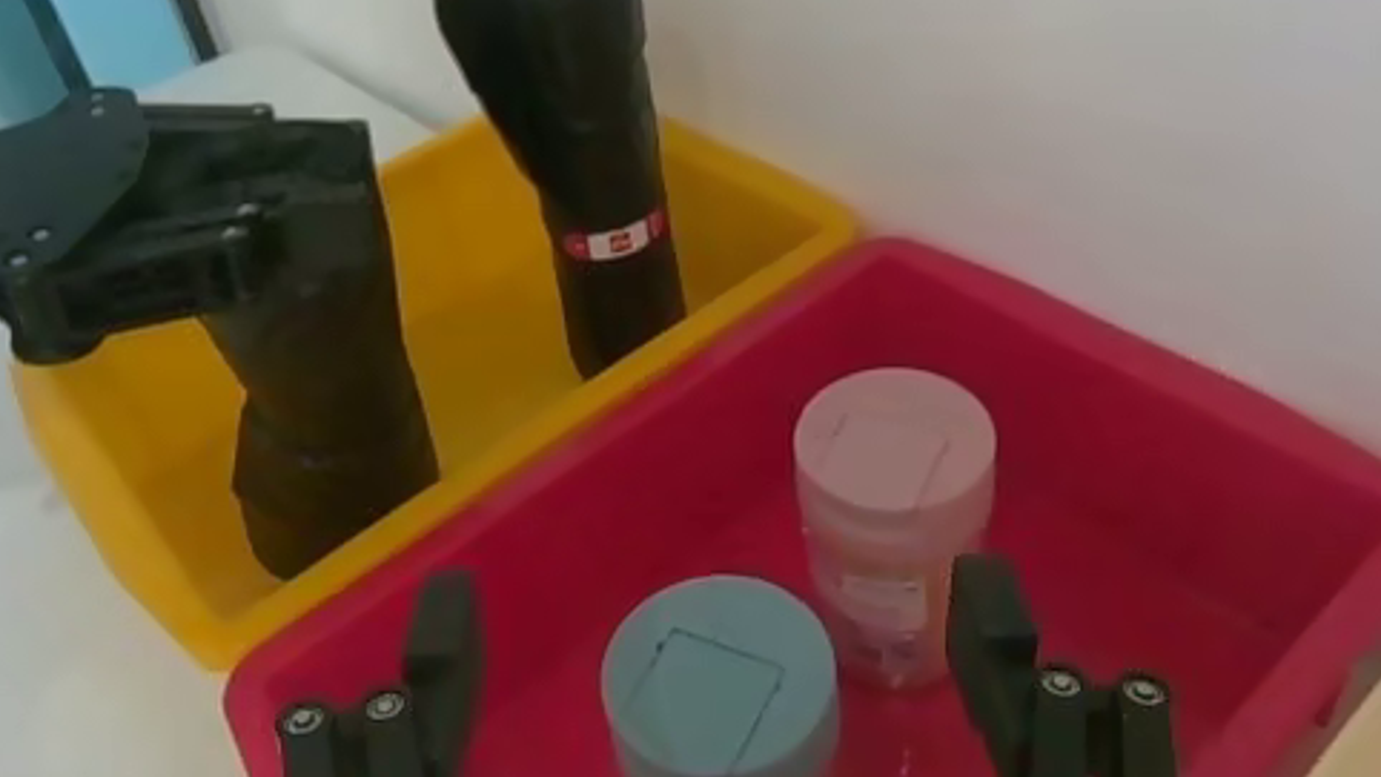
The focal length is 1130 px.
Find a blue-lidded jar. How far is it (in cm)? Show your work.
Position in the image: (720, 706)
Endpoints: (603, 701), (838, 701)
Size in pixels = 838 - 603 = 235 px
Actual size ≈ 4.8 cm
Distance from the camera = focal length · actual size / size in pixels = 1130 · 4.8 / 235 = 23.1 cm
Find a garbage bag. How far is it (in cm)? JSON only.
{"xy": [325, 379], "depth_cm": 30.4}
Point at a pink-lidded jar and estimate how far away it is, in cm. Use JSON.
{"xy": [895, 477], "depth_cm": 27.3}
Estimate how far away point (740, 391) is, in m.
0.344
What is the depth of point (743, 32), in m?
0.392
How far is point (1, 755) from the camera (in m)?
0.354
